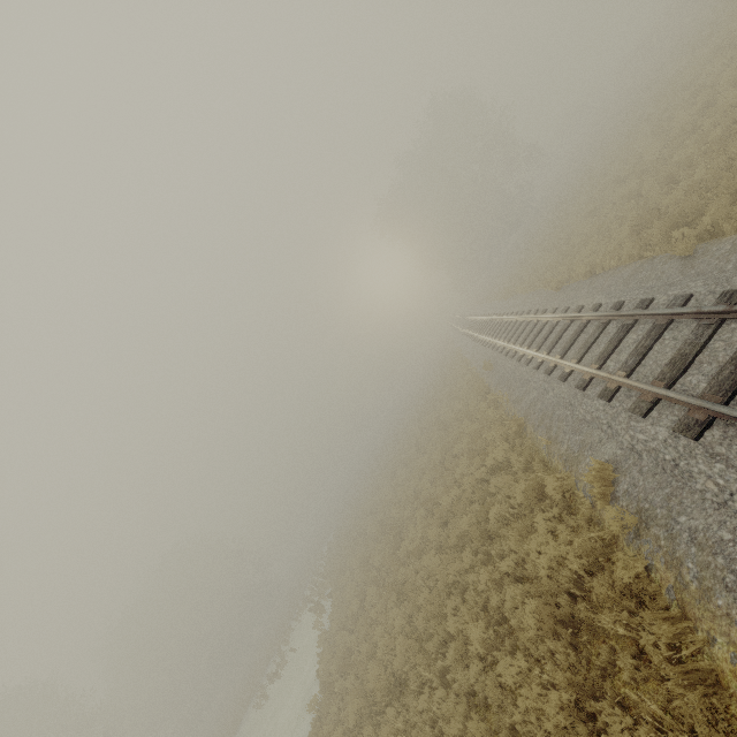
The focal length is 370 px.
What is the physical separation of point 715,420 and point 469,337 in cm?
2804

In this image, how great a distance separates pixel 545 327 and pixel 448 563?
30.2 ft

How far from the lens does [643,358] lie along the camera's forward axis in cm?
723

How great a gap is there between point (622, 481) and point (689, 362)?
222 centimetres

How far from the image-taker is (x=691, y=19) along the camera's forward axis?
25000 millimetres

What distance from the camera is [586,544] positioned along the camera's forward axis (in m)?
6.11

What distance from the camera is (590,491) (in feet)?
20.8

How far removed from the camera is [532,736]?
5340 millimetres

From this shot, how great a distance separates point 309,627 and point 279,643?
6694 millimetres

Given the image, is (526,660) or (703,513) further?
(526,660)

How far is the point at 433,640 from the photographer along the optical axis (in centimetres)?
885

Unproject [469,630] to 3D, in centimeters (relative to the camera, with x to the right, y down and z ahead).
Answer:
(196, 511, 718)

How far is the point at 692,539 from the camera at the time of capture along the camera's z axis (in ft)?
14.7

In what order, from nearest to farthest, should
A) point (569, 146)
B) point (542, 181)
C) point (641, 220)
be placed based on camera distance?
point (641, 220) → point (569, 146) → point (542, 181)

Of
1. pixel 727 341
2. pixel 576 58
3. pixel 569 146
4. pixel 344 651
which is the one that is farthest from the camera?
pixel 576 58

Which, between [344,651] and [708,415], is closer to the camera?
[708,415]

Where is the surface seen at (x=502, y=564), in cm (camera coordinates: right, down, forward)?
(283, 414, 777)

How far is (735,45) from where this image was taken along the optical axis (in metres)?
14.3

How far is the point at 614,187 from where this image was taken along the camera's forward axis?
1727cm

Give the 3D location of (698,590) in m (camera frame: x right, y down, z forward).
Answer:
(3.75, 2.52, 4.19)

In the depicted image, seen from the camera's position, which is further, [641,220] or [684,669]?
[641,220]
